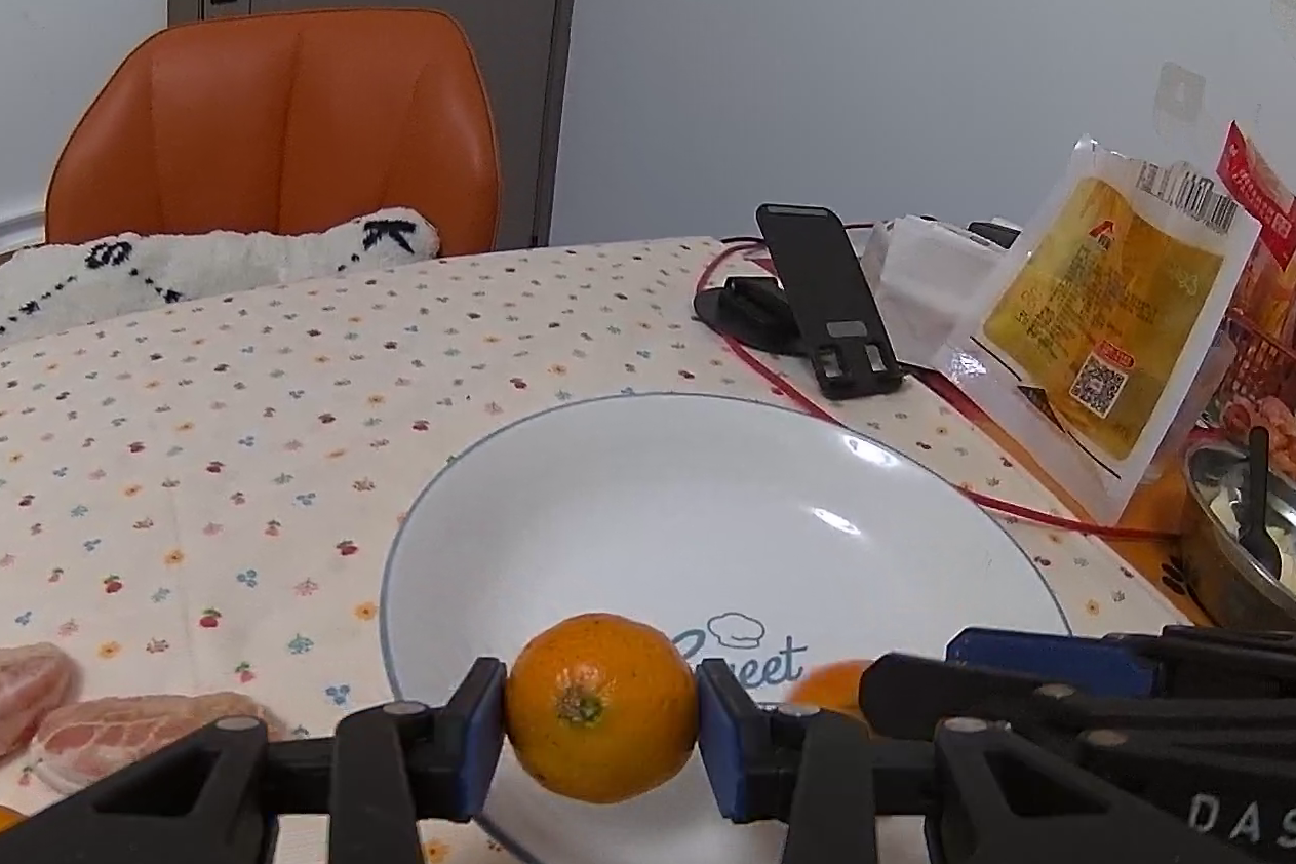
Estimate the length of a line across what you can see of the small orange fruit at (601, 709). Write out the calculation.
Physical size ≈ 3.6 cm
Edges: (601, 614), (601, 802)
Size in the image = 802 − 614 = 188 px
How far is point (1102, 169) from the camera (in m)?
0.33
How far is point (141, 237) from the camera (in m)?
0.59
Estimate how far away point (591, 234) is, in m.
1.64
